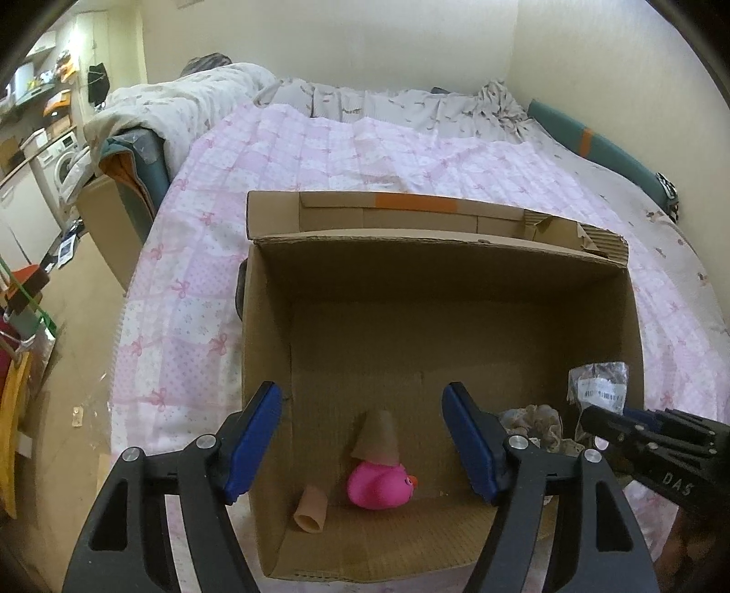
> Which of the point at (x=318, y=377) or the pink duck at (x=378, y=486) is the shorter distance from the camera?
The pink duck at (x=378, y=486)
> Out of the point at (x=524, y=97) and the point at (x=413, y=270), which one is the farther away?
The point at (x=524, y=97)
> Farther one, the point at (x=254, y=519) or the point at (x=474, y=241)?
The point at (x=474, y=241)
> how much behind the point at (x=265, y=81) is the point at (x=524, y=109)
Use inches.
~11.0 inches
> How much distance lies between the point at (x=524, y=97) and the point at (x=524, y=109), point to point? Use inches.
~3.6 inches
> Please give distance of the pink duck at (x=378, y=486) from the point at (x=254, y=519). Use inches.
~3.8 inches
